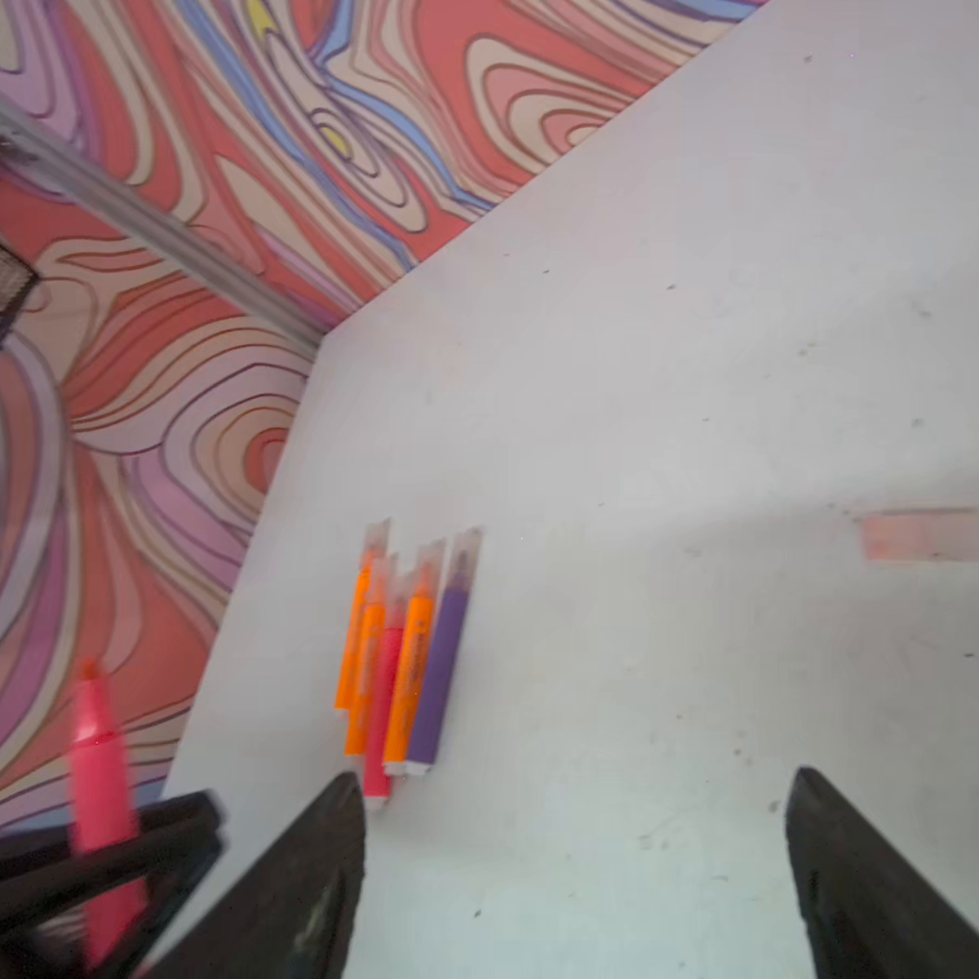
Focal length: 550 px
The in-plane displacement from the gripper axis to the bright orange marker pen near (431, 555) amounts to 92 mm left and 129 mm down.
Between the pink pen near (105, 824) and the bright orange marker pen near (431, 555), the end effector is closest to the pink pen.
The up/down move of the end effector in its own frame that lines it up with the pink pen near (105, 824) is 84 mm down.
